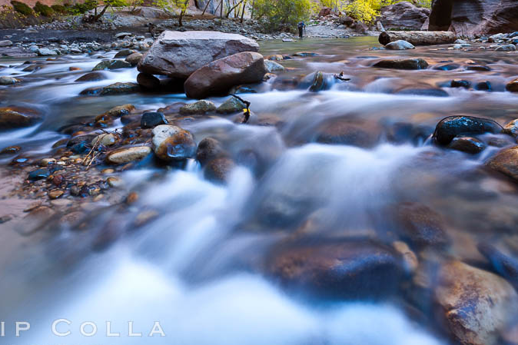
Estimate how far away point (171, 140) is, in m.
2.147
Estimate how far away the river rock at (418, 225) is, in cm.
139.1
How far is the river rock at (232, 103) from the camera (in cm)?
294.1
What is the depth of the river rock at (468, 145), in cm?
190.5
